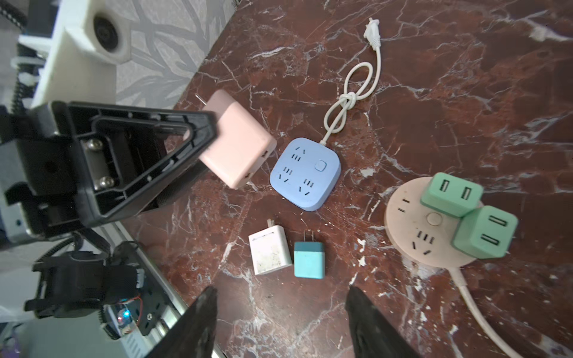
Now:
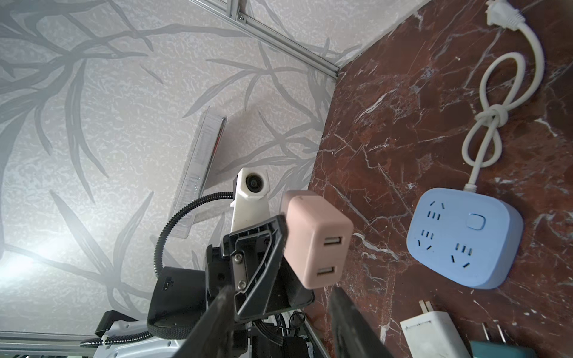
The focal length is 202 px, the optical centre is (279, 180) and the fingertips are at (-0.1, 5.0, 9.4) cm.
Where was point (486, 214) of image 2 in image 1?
[328, 161]
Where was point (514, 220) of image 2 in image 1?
[339, 168]
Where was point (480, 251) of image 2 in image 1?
[318, 184]
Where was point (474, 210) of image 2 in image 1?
[322, 158]
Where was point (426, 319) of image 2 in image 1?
[270, 231]
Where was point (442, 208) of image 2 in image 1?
[303, 153]
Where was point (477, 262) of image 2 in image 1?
[313, 192]
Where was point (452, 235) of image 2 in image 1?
[304, 172]
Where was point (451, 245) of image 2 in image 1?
[302, 180]
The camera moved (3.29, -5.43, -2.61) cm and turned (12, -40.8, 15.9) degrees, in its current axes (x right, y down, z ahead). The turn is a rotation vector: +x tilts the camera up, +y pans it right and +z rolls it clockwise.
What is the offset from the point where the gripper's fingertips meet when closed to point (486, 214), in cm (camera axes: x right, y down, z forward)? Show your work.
Same point in image 1: (328, 161)
Lens distortion: small
Corrected for the turn = (328, 161) rotated by (-12, 40.8, -15.9) degrees = (550, 156)
Parallax in x = 550 - 486 = 64 px
Pixels from centre = 550 - 279 = 271 px
Depth = (focal length * move right - pixels from centre * move ahead) / parallax = (202 * 3.29 - 271 * (-2.61)) / 64 = (664.58 - (-707.31)) / 64 = 1371.89 / 64 = 21.4 cm
Right of the camera ≈ 22.1 cm
Down from the camera ≈ 3.3 cm
From the fingertips = (right, down, depth) - fingertips = (22.1, 3.3, 21.4) - (-0.1, 5.0, 9.4) = (22.2, -1.7, 12.0) cm
Would the fingertips close on that exact spot? no
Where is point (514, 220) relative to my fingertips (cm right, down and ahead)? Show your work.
Same point in image 1: (339, 168)
Lens distortion: small
Corrected for the turn = (339, 168) rotated by (-12, 40.8, -15.9) degrees = (586, 160)
Parallax in x = 586 - 514 = 72 px
Pixels from centre = 586 - 279 = 307 px
Depth = (focal length * move right - pixels from centre * move ahead) / parallax = (202 * 3.29 - 307 * (-2.61)) / 72 = (664.58 - (-801.27)) / 72 = 1465.85 / 72 = 20.4 cm
Right of the camera ≈ 23.9 cm
Down from the camera ≈ 3.8 cm
From the fingertips = (right, down, depth) - fingertips = (23.9, 3.8, 20.4) - (-0.1, 5.0, 9.4) = (24.0, -1.2, 11.0) cm
Would the fingertips close on that exact spot? no
